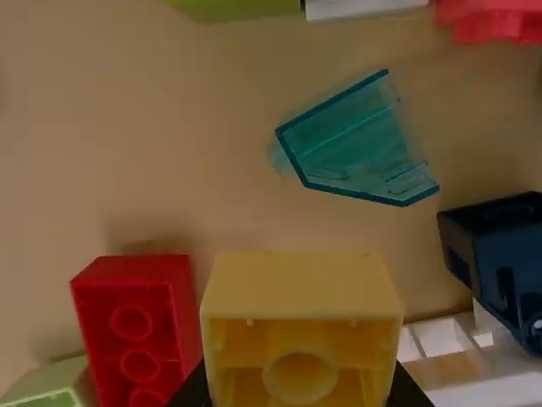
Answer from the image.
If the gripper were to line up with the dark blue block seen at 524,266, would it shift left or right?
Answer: right
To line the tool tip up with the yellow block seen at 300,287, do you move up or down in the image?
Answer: up
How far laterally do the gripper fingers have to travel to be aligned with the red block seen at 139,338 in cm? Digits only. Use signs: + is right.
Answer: -4.8
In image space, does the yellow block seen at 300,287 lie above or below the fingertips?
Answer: above
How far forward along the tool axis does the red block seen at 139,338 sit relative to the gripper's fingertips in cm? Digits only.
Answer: 3.0
